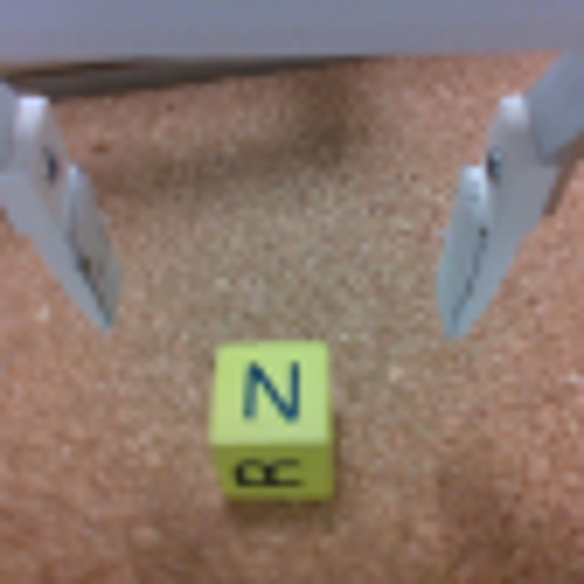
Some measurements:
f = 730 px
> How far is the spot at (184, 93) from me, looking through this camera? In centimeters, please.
I'd say 37.3 cm.
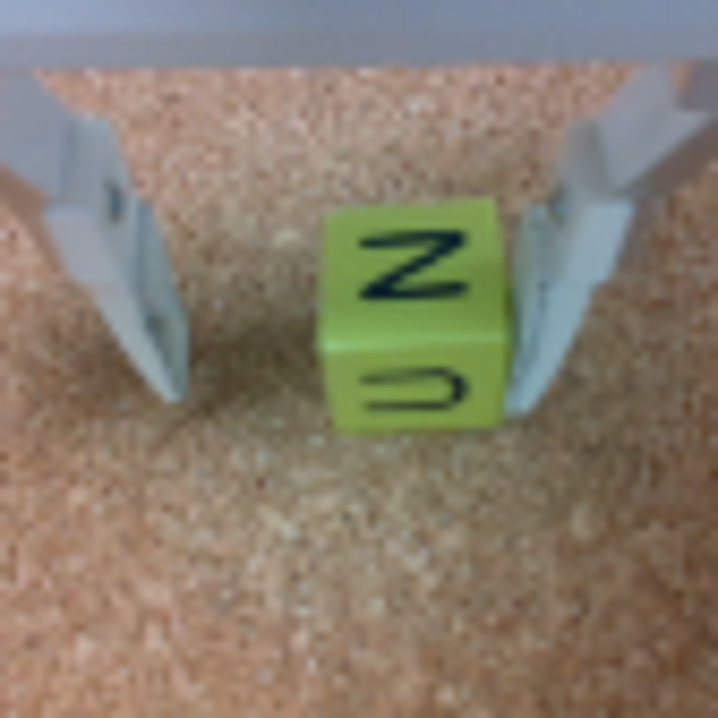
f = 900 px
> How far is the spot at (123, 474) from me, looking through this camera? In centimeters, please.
I'd say 19.2 cm.
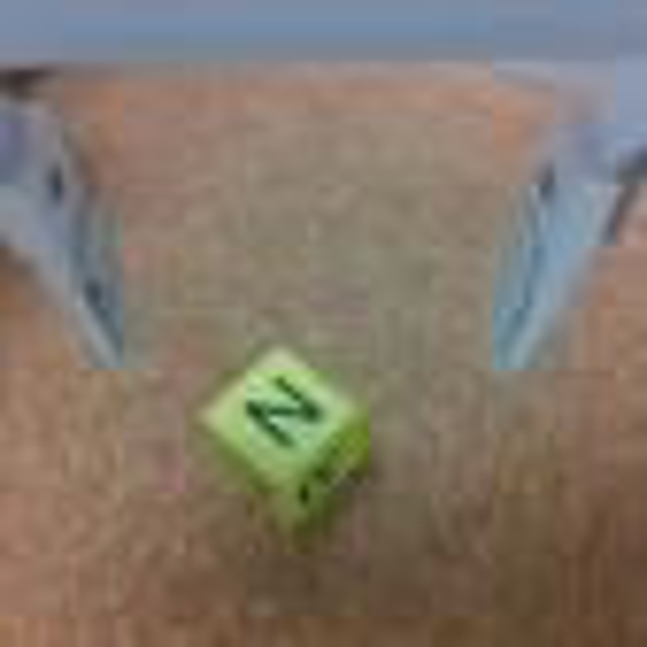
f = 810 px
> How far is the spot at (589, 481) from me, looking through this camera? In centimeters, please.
I'd say 26.2 cm.
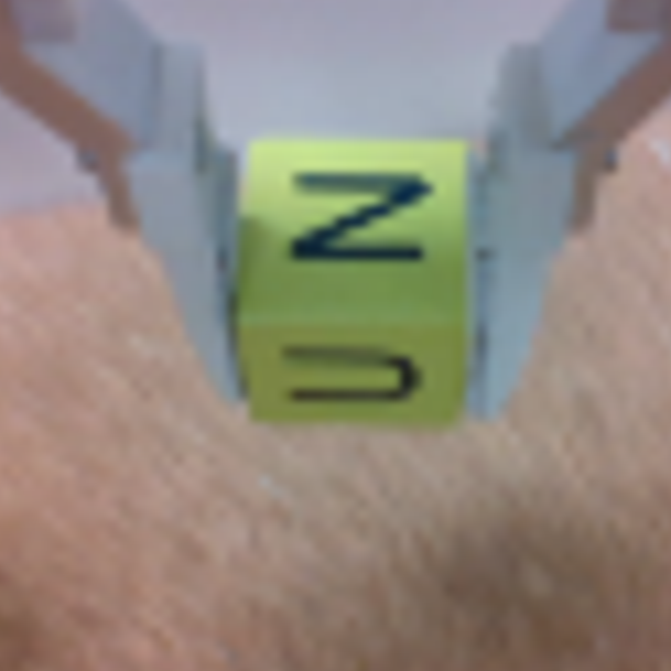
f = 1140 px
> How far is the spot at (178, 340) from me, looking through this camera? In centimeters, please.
I'd say 33.7 cm.
